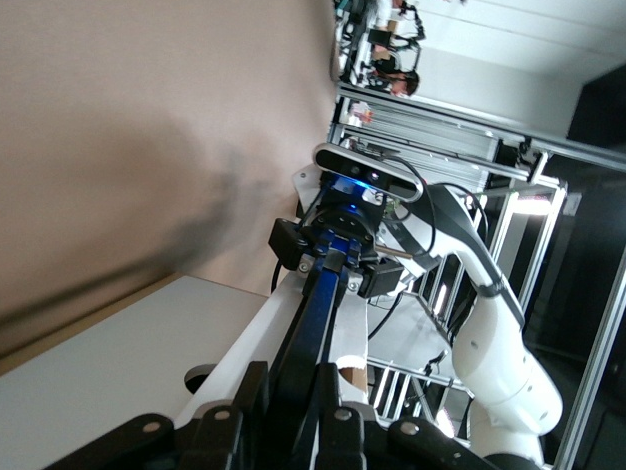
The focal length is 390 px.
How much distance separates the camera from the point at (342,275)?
The camera depth at the point at (342,275) is 29.4 centimetres.
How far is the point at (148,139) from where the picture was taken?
Measured from the camera, the point at (148,139) is 32.1 centimetres away.
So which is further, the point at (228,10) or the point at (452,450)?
In this photo, of the point at (228,10) and the point at (452,450), the more distant one is the point at (228,10).
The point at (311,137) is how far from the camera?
Relative to the camera, the point at (311,137) sits at a depth of 114.4 centimetres.
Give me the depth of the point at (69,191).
The point at (69,191) sits 24.8 centimetres from the camera.
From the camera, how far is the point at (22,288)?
The point at (22,288) lies at roughly 23.2 centimetres from the camera.
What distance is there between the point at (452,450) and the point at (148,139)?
Taking depth into account, the point at (452,450) and the point at (148,139) are 31.1 centimetres apart.
